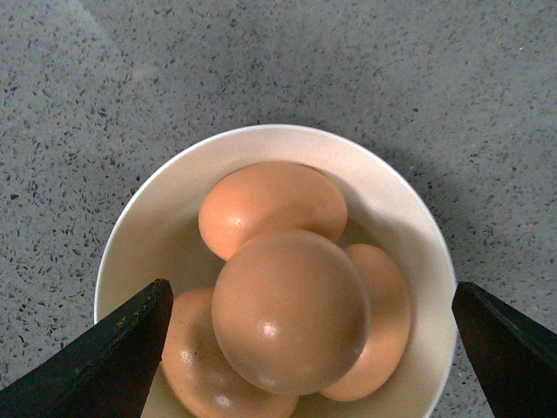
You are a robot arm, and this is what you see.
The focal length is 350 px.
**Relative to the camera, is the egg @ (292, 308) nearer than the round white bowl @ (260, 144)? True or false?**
true

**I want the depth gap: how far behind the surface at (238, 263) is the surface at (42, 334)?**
56 mm

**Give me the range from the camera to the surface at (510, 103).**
191 mm

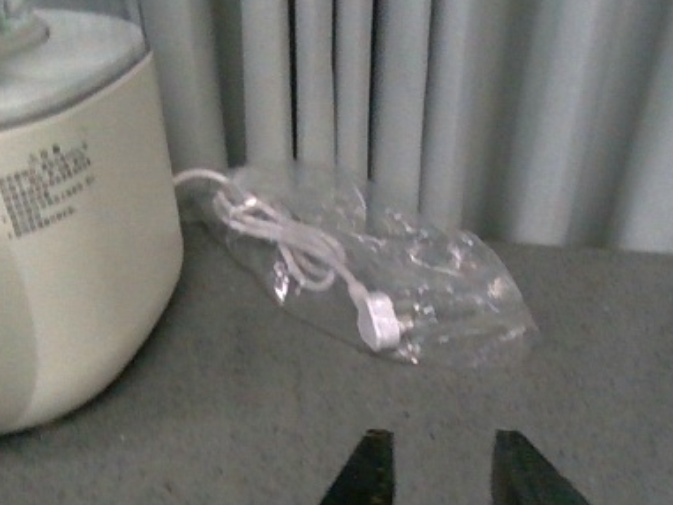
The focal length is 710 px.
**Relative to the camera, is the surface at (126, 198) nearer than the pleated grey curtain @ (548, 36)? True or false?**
true

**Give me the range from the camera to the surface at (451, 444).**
360 mm

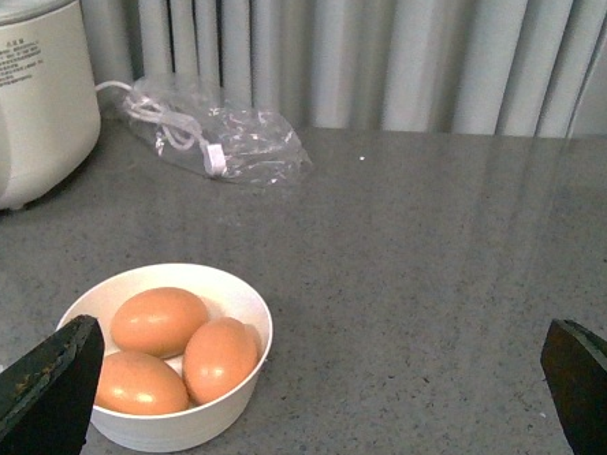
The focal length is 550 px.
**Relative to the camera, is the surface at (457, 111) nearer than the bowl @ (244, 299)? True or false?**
false

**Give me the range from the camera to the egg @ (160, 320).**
312 mm

